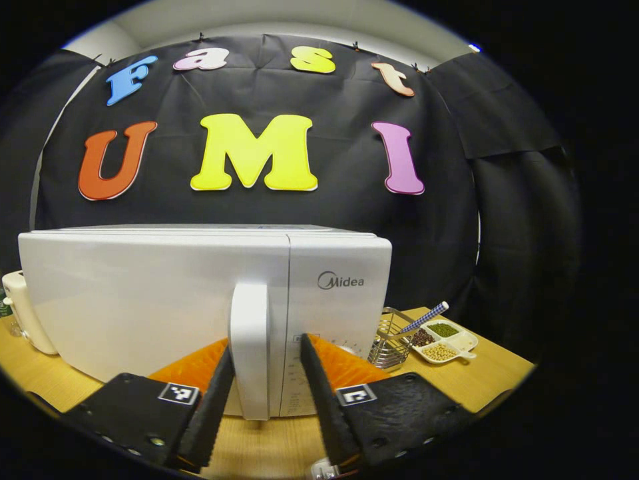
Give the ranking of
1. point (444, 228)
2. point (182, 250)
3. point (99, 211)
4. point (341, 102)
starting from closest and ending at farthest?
point (182, 250) → point (99, 211) → point (341, 102) → point (444, 228)

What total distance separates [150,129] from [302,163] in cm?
48.8

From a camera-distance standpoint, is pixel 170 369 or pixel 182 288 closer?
pixel 170 369

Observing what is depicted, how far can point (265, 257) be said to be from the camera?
0.121 metres

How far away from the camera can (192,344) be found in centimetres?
11.0

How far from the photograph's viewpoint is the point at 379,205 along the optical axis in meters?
0.580

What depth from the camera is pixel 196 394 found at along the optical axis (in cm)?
5.3

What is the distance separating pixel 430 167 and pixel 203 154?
72.1cm

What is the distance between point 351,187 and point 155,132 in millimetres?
610

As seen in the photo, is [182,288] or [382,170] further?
[382,170]

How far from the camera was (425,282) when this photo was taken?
63.7 centimetres

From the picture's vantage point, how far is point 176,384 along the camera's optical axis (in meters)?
0.055

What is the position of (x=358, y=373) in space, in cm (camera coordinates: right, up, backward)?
(2.5, -7.7, -9.0)

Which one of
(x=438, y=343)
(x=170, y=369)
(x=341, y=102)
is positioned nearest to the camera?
(x=170, y=369)

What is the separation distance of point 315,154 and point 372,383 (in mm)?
582

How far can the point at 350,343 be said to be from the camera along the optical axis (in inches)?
5.55

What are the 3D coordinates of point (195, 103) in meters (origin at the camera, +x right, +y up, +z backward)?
(-0.353, 0.500, -0.449)

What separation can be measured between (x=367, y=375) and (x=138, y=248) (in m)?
0.160

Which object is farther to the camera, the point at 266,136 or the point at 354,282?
the point at 266,136

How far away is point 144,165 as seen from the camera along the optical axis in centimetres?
40.9

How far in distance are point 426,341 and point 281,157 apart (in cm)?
59.0

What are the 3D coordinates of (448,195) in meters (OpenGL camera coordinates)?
(0.475, 0.179, -0.653)

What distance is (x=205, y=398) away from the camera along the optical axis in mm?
55
